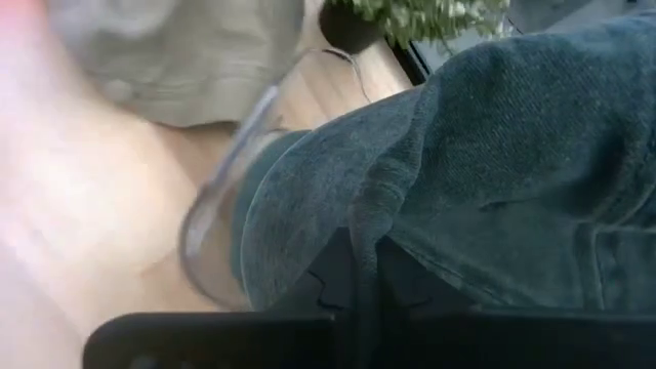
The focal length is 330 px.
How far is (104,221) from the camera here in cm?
22.8

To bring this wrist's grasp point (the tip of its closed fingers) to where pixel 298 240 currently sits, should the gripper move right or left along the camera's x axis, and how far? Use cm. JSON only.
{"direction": "left", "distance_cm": 2.1}

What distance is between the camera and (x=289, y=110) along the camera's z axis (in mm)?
312

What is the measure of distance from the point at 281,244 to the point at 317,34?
0.923ft

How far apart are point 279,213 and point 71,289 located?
173 millimetres

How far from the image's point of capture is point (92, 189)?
0.229m

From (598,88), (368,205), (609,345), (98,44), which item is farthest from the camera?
(98,44)

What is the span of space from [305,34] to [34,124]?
24.0 centimetres

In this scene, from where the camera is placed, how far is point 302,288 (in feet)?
0.218

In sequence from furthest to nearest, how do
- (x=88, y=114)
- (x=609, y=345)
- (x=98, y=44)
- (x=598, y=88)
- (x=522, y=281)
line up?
(x=88, y=114) > (x=98, y=44) > (x=522, y=281) > (x=598, y=88) > (x=609, y=345)

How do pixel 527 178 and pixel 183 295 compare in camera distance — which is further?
pixel 183 295

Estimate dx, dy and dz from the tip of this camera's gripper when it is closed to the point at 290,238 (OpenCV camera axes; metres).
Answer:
(-0.024, 0.002, 0.018)

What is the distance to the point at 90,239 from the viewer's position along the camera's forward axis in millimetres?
222

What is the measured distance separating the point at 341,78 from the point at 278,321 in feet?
1.113

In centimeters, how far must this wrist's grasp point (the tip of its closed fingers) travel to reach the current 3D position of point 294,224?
2.9

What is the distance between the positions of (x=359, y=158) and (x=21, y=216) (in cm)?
22.6

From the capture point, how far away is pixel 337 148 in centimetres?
12.8

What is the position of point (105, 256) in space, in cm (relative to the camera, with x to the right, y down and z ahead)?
(-15.1, 4.8, 22.4)

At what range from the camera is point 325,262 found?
78 millimetres

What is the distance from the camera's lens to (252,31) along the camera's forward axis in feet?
0.828

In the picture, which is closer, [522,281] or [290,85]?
[522,281]

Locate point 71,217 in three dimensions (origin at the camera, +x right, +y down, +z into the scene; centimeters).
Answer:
(-17.0, 2.1, 22.0)

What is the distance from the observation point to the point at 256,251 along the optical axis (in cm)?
14.5

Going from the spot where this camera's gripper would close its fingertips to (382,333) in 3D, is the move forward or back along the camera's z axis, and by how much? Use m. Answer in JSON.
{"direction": "back", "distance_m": 0.034}

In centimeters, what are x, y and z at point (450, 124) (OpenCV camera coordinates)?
(4.6, -2.3, 12.3)

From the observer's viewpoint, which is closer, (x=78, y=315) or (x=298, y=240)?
(x=298, y=240)

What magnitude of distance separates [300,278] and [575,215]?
0.498 feet
